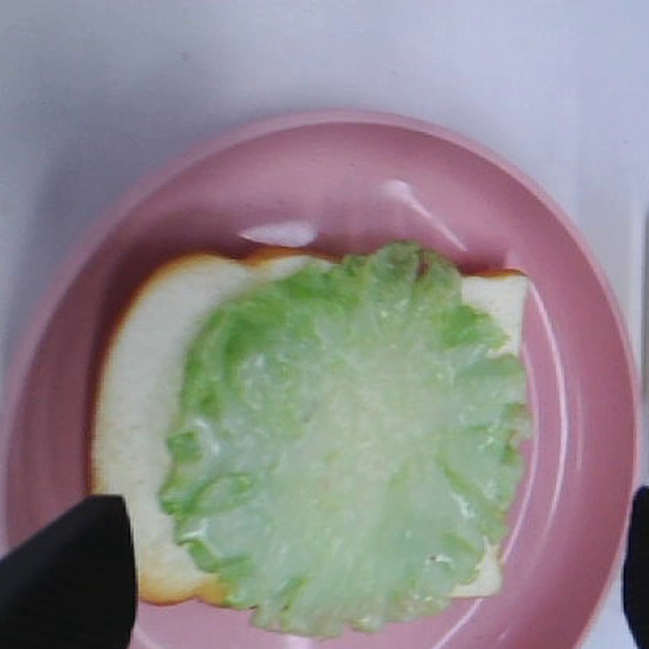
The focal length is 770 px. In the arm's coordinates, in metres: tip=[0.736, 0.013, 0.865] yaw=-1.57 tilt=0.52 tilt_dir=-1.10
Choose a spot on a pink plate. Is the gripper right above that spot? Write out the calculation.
Pink plate: pixel (341, 181)
Where the gripper would land: (209, 418)
Offset right in the image ~ 0.047 m
Offset up in the image ~ 0.064 m
Image right, in the arm's axes = (cos(yaw), sin(yaw)) = (cos(-1.57), sin(-1.57)) = (0.001, -1.000)
Image up, in the arm's axes = (-sin(yaw), cos(yaw)) = (1.000, 0.001)
Move = offset right * image right + offset up * image up = 0.047 * (0.001, -1.000) + 0.064 * (1.000, 0.001) = (0.064, -0.047) m
Target = tip + move = (0.736, 0.013) + (0.064, -0.047) = (0.800, -0.034) m
Length of the move = sqrt(0.064**2 + (-0.047)**2) = 0.079 m
Lined up (within 0.02 m)? 0.079 >= 0.02, so no
